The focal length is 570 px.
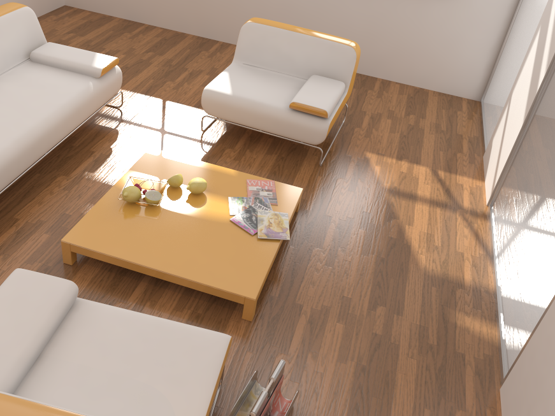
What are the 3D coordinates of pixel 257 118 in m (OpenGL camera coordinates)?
(-0.13, 0.61, -3.83)

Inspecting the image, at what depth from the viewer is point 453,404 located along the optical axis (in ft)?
8.14

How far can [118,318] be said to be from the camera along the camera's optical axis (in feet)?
6.99

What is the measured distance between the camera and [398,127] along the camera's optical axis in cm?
460

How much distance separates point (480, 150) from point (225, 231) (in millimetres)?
2465

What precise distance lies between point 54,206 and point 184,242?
2.85 ft

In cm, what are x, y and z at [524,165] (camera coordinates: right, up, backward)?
(141, 24, -326)

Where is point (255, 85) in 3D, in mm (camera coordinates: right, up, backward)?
(-154, 868, -4002)

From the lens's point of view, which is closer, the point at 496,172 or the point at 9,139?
the point at 9,139

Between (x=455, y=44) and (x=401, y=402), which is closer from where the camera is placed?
(x=401, y=402)

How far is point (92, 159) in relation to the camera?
3597 mm

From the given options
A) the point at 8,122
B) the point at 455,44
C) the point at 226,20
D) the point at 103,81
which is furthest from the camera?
the point at 226,20

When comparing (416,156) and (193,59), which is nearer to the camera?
(416,156)

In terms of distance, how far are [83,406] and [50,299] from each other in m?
0.44

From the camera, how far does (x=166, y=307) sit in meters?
2.68

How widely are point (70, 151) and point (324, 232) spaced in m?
1.73

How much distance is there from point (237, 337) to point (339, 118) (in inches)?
97.2

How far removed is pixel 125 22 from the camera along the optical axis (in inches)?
222

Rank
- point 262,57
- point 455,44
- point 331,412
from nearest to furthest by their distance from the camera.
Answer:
point 331,412 → point 262,57 → point 455,44

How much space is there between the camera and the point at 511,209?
10.8 feet

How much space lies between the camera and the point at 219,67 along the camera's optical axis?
508 centimetres

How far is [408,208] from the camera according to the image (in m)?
3.67

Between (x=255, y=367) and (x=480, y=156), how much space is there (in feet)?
9.04
